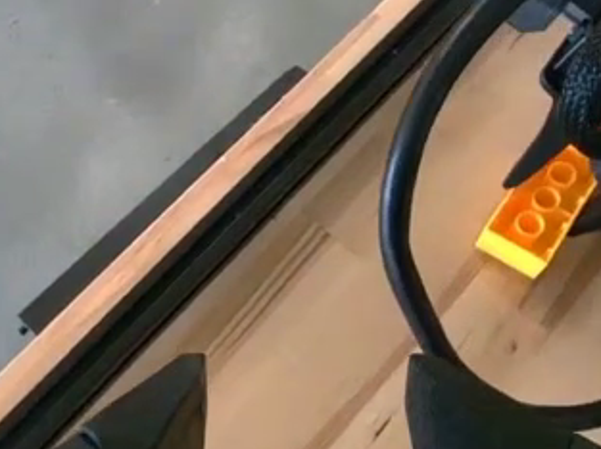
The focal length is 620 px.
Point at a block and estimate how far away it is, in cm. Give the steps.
Location: (538, 215)
Edges: (511, 189), (571, 228)
Size in the image = √((571 − 511)² + (228 − 189)²) = 72 px
Physical size ≈ 3.2 cm
Distance from the camera = focal length × physical size / size in the image = 620 × 3.2 / 72 = 27.6 cm
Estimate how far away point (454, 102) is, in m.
0.331
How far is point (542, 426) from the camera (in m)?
0.078
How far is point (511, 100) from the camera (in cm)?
32.8
